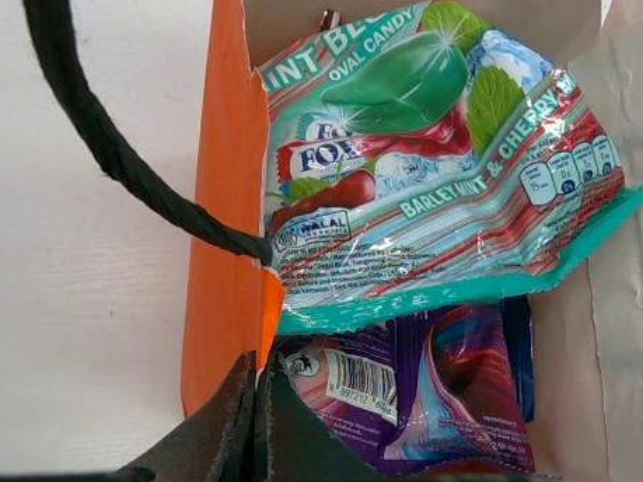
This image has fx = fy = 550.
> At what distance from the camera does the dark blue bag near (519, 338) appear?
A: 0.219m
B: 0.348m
A: 0.219m
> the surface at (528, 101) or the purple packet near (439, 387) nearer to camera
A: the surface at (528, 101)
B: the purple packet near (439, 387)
A: the surface at (528, 101)
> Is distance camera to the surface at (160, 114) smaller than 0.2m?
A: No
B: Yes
A: No
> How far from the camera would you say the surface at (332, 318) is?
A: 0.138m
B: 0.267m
A: 0.138m
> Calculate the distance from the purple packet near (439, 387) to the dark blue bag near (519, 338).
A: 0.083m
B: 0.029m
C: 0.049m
C: 0.049m
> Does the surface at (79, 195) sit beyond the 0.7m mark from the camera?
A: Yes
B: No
B: No
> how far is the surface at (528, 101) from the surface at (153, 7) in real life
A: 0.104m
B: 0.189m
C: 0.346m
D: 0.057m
C: 0.346m
